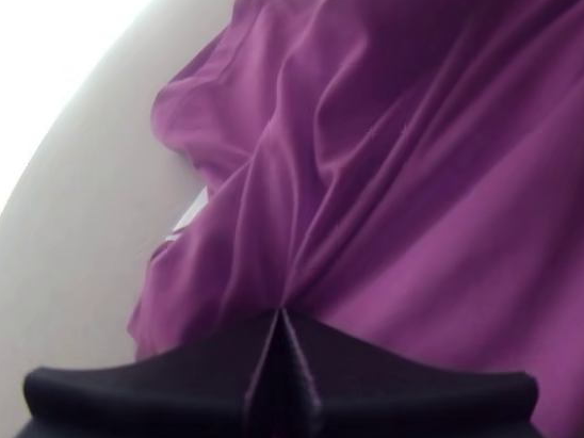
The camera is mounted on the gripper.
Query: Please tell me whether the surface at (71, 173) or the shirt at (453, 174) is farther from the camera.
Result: The surface at (71, 173) is farther.
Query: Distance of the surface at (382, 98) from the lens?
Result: 4.7 inches, roughly.
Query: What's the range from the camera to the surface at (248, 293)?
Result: About 4.3 inches from the camera.
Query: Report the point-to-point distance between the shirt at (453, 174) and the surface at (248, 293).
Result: About 2.9 inches, straight-line.
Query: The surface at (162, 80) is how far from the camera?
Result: Around 9.7 inches.
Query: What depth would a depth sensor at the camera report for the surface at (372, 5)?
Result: Depth: 4.5 inches.
